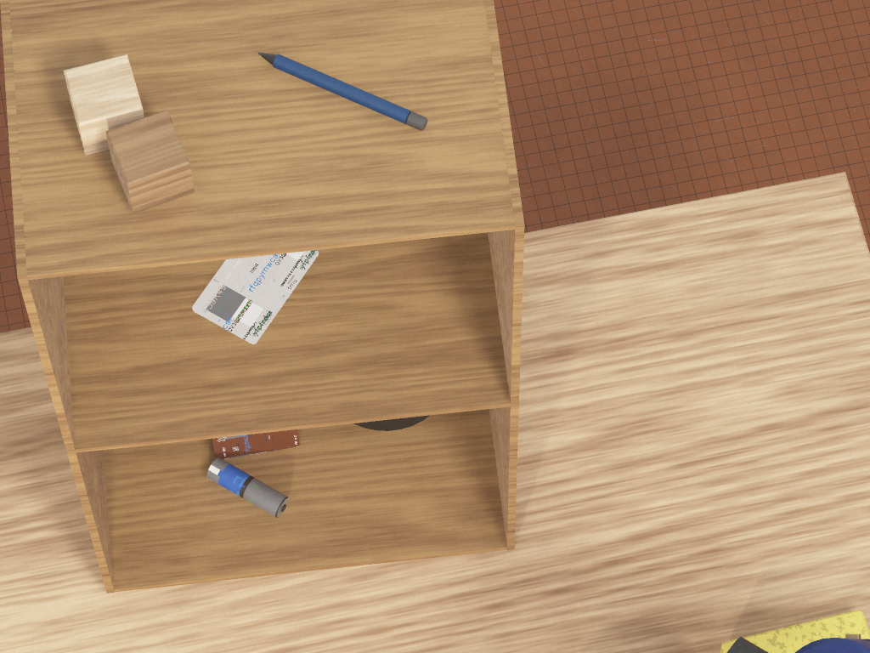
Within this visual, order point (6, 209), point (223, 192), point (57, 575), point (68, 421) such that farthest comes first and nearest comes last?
1. point (6, 209)
2. point (57, 575)
3. point (68, 421)
4. point (223, 192)

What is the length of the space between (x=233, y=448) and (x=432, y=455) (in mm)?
156

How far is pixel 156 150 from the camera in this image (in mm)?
2011

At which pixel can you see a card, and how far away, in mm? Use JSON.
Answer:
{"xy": [252, 292], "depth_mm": 2314}

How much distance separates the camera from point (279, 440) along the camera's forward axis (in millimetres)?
2538

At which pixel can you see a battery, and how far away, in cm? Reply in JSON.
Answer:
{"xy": [247, 487], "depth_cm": 252.3}

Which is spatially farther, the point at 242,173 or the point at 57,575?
the point at 57,575

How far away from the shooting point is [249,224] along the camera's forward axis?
6.673 feet

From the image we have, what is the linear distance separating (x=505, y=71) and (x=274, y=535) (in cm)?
113.1

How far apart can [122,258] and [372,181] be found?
163 millimetres

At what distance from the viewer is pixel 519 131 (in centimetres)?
351.7

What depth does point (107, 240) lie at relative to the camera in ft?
6.66

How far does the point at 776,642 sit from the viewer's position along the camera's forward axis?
8.051 feet

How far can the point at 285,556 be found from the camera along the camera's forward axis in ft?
8.26

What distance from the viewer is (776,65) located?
11.645 ft

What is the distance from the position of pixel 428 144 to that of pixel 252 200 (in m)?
0.12

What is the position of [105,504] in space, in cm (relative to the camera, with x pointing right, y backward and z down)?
(-25.4, -251.8, 13.7)

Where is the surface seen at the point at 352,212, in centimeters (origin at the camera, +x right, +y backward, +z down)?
(-5.2, -203.7, -7.1)

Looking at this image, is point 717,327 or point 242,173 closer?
point 242,173
